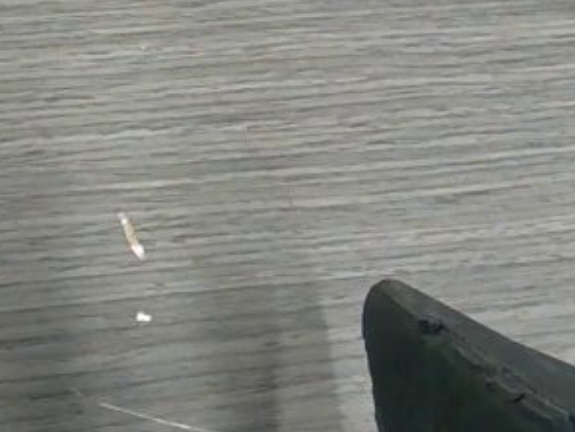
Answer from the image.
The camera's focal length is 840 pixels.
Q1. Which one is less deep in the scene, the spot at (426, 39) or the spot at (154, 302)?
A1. The spot at (154, 302).

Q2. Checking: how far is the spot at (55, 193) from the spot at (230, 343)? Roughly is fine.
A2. 49 millimetres.

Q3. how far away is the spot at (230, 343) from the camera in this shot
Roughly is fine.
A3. 177 millimetres.

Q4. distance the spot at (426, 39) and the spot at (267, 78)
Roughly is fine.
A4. 41 millimetres.

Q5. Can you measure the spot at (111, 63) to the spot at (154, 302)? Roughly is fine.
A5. 56 millimetres.

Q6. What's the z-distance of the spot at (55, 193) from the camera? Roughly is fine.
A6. 177 millimetres.

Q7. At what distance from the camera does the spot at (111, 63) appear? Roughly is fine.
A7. 189 millimetres.

